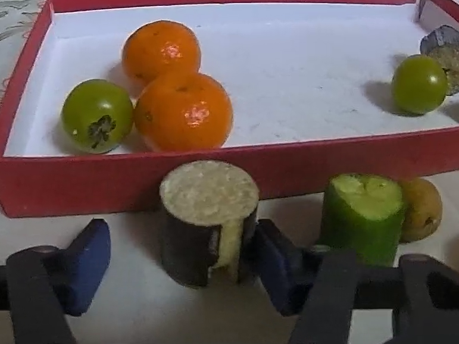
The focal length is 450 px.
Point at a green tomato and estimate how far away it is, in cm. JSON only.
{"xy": [96, 111], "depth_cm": 19.2}
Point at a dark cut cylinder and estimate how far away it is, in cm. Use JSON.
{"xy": [209, 200], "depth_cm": 13.9}
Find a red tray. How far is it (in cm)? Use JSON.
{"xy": [30, 186], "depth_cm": 16.7}
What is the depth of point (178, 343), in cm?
13.3
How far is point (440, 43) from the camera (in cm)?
24.8
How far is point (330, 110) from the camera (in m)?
0.242
